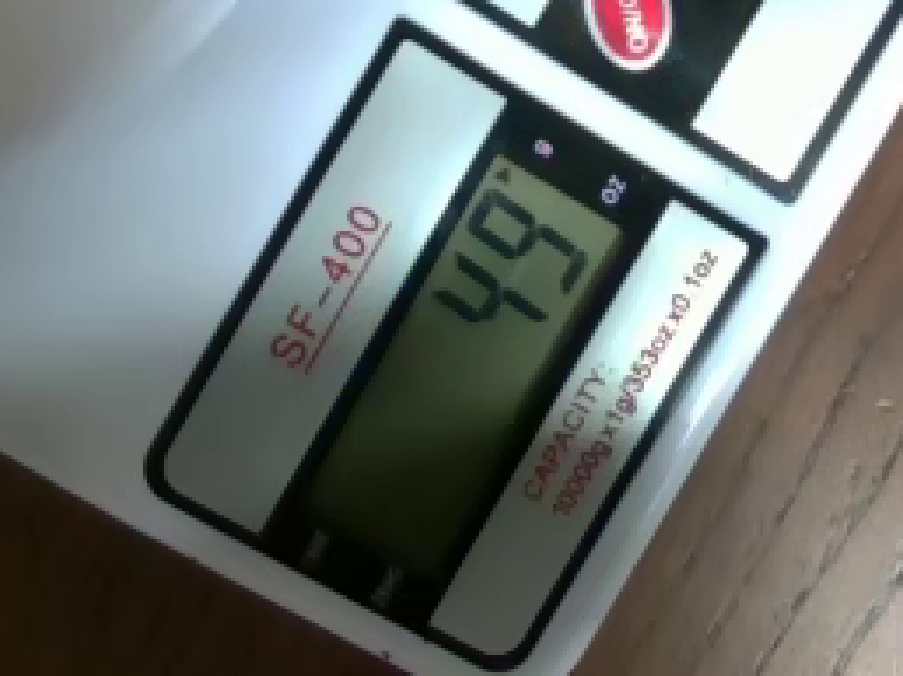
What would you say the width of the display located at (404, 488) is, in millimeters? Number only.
20

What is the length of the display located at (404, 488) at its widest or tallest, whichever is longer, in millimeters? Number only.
53

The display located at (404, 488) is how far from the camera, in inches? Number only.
5.9

